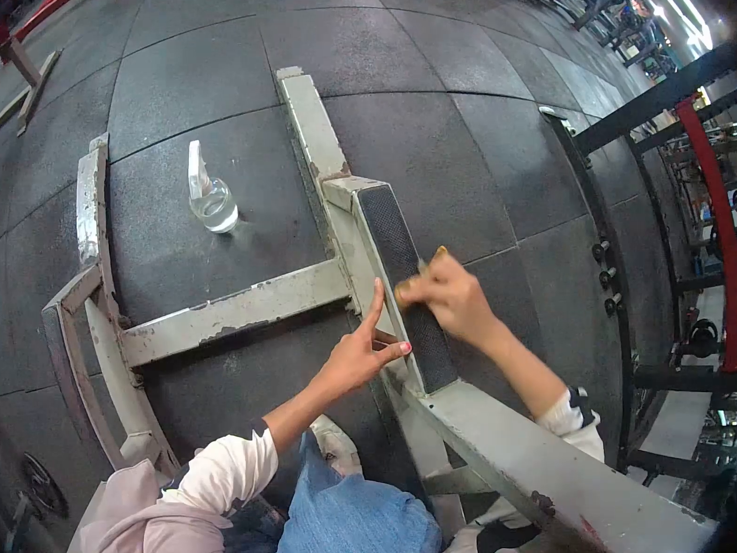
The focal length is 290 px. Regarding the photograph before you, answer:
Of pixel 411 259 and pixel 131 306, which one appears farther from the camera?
pixel 131 306

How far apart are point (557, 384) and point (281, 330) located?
1.509 feet

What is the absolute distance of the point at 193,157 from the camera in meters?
0.33

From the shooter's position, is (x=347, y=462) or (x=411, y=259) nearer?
(x=411, y=259)

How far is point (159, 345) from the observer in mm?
413

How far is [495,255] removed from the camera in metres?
0.68

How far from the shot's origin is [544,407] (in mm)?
301

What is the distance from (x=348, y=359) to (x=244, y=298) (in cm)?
24.5

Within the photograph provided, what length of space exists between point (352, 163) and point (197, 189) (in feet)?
1.16

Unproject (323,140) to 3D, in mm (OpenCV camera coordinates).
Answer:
(-89, -280, 543)

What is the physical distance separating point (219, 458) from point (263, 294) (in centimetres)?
30.6

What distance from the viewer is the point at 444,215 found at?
647mm

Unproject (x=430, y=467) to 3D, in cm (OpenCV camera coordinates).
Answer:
(14.0, 41.2, 51.3)

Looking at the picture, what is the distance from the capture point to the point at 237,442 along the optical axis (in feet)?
0.80

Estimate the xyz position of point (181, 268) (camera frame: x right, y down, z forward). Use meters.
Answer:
(-0.372, -0.016, 0.486)

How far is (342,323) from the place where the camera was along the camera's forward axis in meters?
0.55

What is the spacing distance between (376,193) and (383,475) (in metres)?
0.58

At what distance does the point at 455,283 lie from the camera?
0.33 m

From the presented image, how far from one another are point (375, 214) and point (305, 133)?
29.6 centimetres

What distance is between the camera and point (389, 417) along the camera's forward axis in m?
0.55
